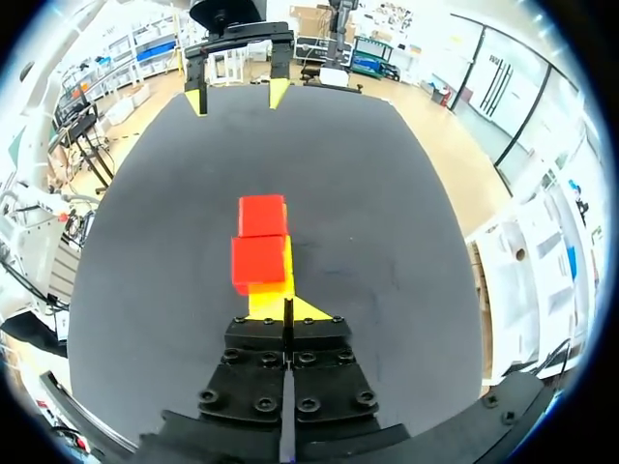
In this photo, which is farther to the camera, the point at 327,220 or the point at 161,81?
the point at 161,81

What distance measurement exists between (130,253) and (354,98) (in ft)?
2.086

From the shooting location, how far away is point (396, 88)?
271.4cm

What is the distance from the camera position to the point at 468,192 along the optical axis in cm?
151.4

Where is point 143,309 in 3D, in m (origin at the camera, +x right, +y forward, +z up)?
(-0.191, 0.185, -0.105)

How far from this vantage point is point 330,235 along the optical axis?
262mm

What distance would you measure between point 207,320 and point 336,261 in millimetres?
167

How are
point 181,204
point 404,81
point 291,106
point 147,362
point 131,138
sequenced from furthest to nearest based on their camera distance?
1. point 404,81
2. point 131,138
3. point 291,106
4. point 181,204
5. point 147,362

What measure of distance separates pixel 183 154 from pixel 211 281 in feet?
0.816

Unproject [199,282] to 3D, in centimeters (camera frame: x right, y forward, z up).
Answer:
(-11.4, 21.5, -6.7)

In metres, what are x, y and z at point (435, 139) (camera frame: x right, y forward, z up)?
(1.707, 1.928, 1.060)

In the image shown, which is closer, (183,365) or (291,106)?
(183,365)

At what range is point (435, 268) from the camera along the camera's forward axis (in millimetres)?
248

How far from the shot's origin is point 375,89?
2.493 meters

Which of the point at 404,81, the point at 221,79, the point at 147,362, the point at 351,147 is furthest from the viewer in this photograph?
the point at 404,81

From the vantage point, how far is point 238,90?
46.4 cm

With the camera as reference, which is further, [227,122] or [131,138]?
[131,138]

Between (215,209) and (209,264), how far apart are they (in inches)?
3.14

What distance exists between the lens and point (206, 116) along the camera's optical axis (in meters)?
0.387

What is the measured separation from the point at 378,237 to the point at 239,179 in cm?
22.0

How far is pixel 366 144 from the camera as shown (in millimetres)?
372

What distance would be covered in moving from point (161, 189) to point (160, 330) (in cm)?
21.5

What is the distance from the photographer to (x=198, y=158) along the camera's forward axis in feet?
1.037
